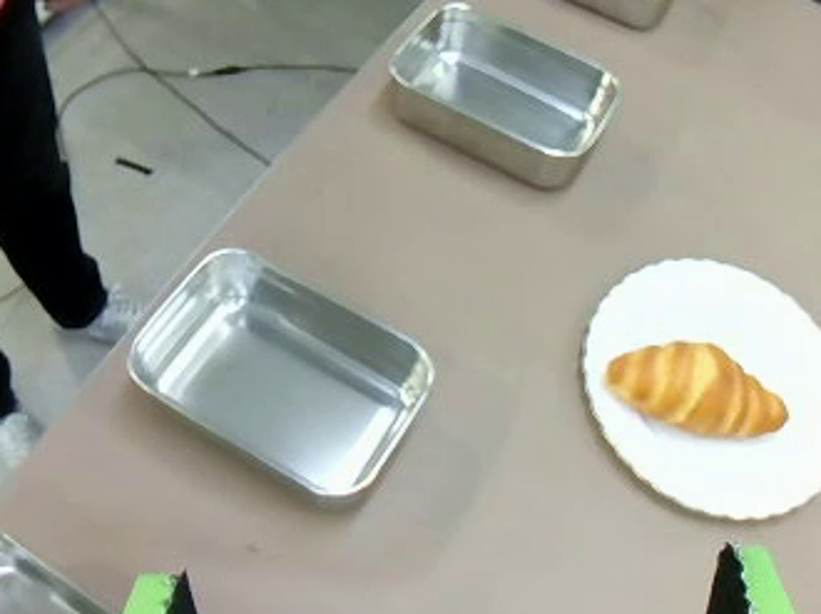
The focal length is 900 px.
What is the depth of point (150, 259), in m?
1.741
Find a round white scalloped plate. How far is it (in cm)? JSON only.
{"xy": [725, 307], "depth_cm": 69.9}
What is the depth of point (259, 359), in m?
0.644
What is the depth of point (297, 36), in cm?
206.5
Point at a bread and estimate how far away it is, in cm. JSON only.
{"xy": [687, 384], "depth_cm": 62.5}
